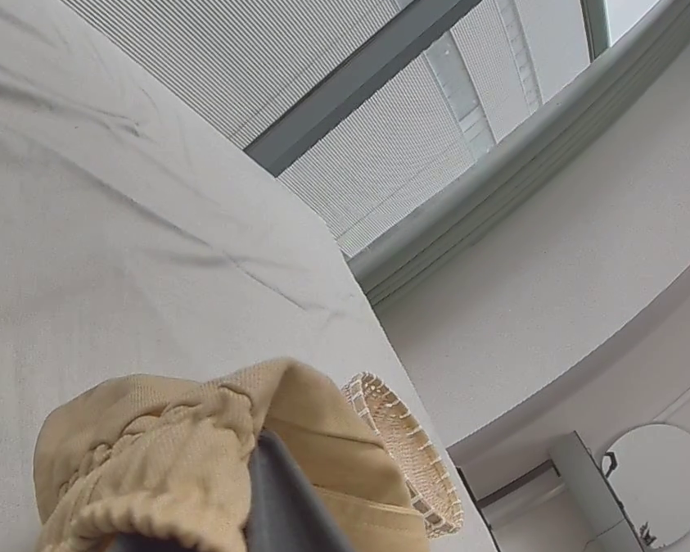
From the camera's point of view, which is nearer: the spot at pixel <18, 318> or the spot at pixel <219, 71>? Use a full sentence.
From the camera's viewpoint, the closer of the spot at pixel <18, 318> and the spot at pixel <219, 71> is the spot at pixel <18, 318>.
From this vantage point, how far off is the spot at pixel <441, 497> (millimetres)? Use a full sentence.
Seen from the camera, the spot at pixel <441, 497> lies at a depth of 675 mm.
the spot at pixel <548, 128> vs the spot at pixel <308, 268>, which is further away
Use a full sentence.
Of the spot at pixel <548, 128> and the spot at pixel <308, 268>, the more remote from the camera is the spot at pixel <548, 128>.
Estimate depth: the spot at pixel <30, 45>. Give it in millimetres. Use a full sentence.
The image puts the spot at pixel <30, 45> at a depth of 471 mm.
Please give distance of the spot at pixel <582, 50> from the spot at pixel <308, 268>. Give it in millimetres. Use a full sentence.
The spot at pixel <582, 50> and the spot at pixel <308, 268> sit about 1747 mm from each other.
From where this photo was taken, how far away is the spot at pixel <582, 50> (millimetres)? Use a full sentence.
From where the picture was taken, the spot at pixel <582, 50> is about 1785 mm away.
